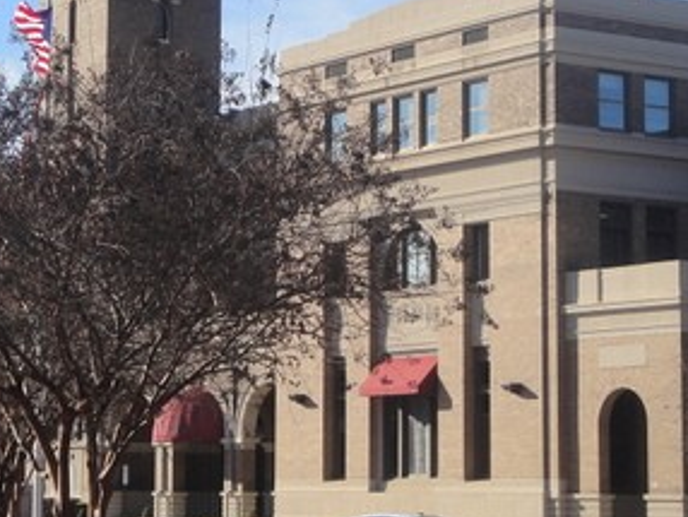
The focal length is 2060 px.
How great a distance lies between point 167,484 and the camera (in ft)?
242

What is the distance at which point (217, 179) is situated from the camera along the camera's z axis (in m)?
21.5

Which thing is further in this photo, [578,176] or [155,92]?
[578,176]

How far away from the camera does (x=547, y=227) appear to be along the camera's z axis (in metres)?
58.1

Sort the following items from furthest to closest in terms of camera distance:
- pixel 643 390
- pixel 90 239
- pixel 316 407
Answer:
pixel 316 407 → pixel 643 390 → pixel 90 239

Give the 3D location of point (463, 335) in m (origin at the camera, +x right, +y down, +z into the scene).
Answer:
(3.45, 2.23, 60.07)

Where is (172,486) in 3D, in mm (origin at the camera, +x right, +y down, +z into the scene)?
(-6101, 8095, 73376)

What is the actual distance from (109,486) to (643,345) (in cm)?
3384

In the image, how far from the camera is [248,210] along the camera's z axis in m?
21.6

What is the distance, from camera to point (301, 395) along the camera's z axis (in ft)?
214

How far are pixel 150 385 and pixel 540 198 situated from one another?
119ft

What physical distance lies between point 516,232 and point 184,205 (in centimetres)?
3851

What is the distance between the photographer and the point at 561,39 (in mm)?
58491

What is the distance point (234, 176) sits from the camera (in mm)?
21701

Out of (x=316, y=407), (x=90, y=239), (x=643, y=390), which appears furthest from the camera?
(x=316, y=407)

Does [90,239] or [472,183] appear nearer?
[90,239]

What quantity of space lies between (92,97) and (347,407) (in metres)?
41.3

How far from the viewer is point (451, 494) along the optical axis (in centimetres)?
5963

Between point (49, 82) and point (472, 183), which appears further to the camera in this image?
point (472, 183)

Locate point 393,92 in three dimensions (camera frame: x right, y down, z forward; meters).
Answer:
(1.52, -5.11, 63.45)

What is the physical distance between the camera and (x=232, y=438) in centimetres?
6714

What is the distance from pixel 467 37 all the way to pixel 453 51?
0.61 metres

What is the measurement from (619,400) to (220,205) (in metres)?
37.6
